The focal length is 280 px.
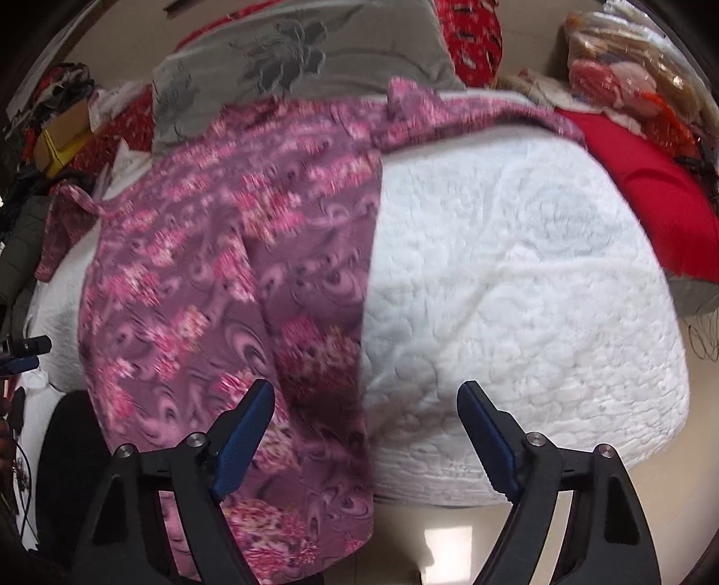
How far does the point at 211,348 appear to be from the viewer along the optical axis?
5.48 inches

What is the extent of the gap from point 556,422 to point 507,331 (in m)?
0.07

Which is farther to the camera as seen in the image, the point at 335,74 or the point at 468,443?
the point at 335,74

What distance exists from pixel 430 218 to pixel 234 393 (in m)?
0.17

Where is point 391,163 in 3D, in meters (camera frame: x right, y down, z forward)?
(0.025, -0.134, 0.232)

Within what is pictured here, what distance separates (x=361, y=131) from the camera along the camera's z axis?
0.853 ft

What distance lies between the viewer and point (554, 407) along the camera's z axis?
0.411ft

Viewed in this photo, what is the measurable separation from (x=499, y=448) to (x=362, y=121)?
0.34 meters

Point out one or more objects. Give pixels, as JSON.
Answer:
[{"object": "red cushion", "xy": [652, 198]}, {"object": "grey flowered pillow", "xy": [306, 63]}]

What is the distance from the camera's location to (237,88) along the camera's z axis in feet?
1.12

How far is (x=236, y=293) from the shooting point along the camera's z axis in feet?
0.51

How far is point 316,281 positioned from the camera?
0.542 ft

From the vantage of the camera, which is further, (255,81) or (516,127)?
(255,81)

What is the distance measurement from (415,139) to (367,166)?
0.07 m

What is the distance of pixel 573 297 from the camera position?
0.14m

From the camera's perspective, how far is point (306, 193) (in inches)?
8.46

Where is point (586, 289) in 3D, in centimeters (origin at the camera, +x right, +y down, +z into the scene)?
(15.1, -1.2, 14.2)
